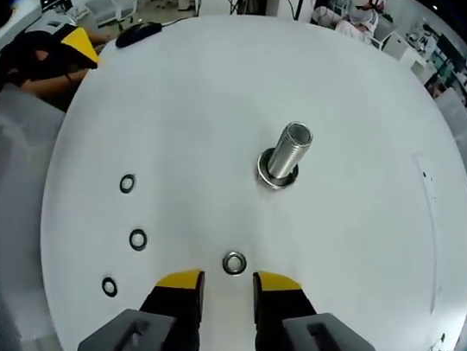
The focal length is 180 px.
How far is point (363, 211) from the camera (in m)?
0.145
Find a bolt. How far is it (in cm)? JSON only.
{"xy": [287, 155], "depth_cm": 11.0}
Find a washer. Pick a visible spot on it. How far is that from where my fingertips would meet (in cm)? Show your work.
Where the fingertips would meet: pixel (227, 276), depth: about 12.5 cm
Washer: pixel (235, 263), depth: about 13.6 cm
Ahead = object depth - fingertip depth = 13.6 - 12.5 = 1.1 cm
Right of the fingertips: about 0.6 cm
Down from the fingertips: about -0.7 cm
Total distance = sqrt(ahead^2 + right^2 + down^2) = sqrt(1.1^2 + 0.6^2 + (-0.7)^2) = 1.4 cm
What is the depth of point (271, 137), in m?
0.170
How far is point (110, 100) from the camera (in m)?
0.198
